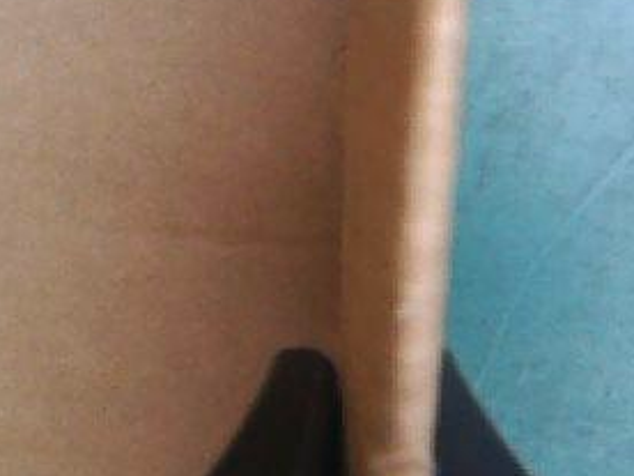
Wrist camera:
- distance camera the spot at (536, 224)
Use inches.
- Around 7.3 in.
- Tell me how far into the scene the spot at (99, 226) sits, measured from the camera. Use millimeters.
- Around 178 mm.
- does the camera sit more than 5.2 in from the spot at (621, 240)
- Yep.
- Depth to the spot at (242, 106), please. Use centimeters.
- Around 17.3 cm.
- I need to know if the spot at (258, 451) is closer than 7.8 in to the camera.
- Yep.
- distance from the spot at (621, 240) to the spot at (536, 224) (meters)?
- Around 0.014 m.
